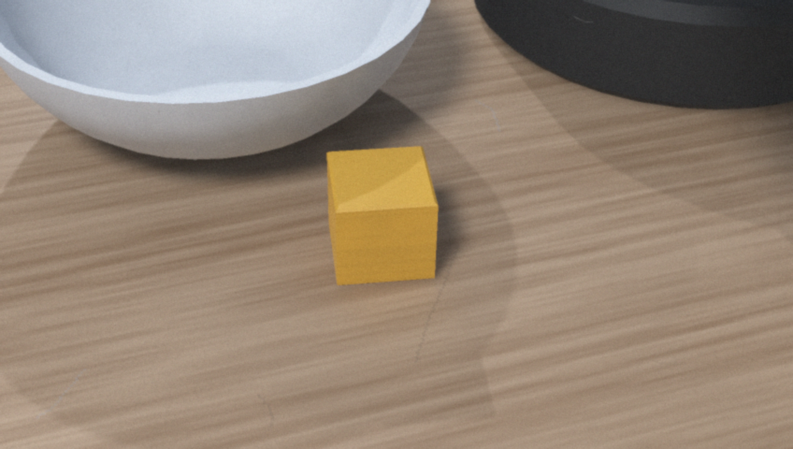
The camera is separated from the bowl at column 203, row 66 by 36.4 cm.
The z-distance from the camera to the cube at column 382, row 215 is 27.8 cm.
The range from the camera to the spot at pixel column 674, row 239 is 30.8 cm.
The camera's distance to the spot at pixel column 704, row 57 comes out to 34.1 cm.
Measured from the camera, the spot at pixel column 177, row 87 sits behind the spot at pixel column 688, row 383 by 8.6 cm.
